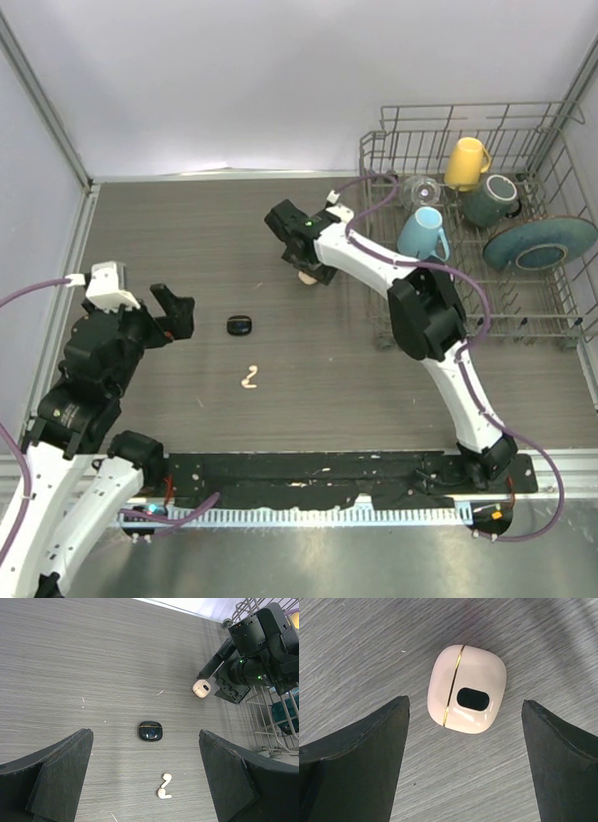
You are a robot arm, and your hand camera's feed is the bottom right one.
Question: Hey, how wide's the closed cream-white charging case at (466, 689)? Tell me briefly.
Answer: That'd be about 4.3 cm.

